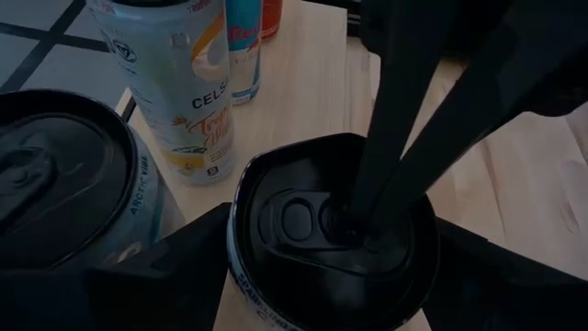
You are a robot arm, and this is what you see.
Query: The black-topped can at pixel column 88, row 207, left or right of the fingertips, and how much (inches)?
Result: 2.3 inches to the left
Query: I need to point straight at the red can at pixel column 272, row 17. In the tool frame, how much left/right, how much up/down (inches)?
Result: 1.4 inches to the left and 3.9 inches up
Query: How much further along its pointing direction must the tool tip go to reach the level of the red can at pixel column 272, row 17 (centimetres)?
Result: 25.0 centimetres
